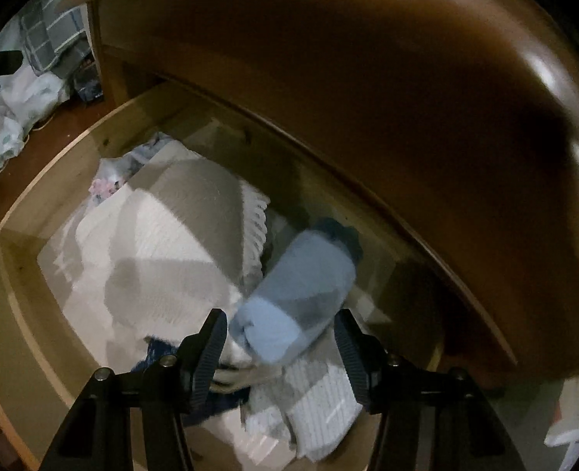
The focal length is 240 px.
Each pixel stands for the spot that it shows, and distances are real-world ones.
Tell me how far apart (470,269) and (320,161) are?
0.234 feet

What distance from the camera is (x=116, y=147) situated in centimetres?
19.0

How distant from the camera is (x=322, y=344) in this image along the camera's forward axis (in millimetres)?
147

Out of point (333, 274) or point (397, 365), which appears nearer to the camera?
point (397, 365)

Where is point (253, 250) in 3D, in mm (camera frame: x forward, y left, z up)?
(164, 25, -10)

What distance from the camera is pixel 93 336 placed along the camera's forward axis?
5.59 inches

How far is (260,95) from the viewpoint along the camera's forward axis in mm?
78

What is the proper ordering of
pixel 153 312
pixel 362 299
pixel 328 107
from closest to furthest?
pixel 328 107, pixel 153 312, pixel 362 299

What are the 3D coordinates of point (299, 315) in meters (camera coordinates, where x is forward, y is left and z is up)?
(0.130, -0.006, -0.045)

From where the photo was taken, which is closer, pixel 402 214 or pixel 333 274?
pixel 402 214

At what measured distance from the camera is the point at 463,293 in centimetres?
8.1

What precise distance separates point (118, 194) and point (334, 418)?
0.241 metres

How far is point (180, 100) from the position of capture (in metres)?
0.225

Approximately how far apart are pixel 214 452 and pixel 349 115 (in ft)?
0.774

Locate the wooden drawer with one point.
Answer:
[19,268]

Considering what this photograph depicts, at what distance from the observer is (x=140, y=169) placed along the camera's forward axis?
0.168 m

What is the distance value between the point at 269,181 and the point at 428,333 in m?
0.213

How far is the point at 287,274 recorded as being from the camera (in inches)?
5.50
